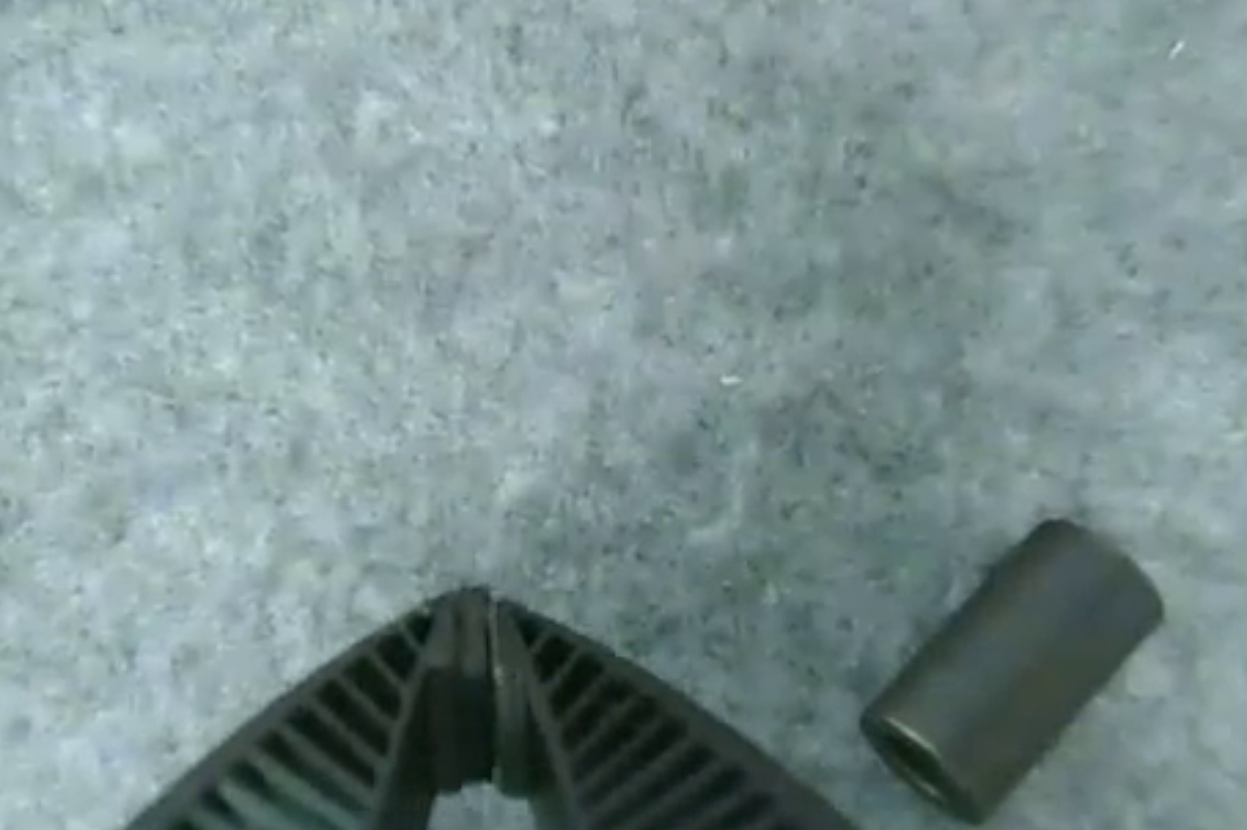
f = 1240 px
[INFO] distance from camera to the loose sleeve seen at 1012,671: 14 cm
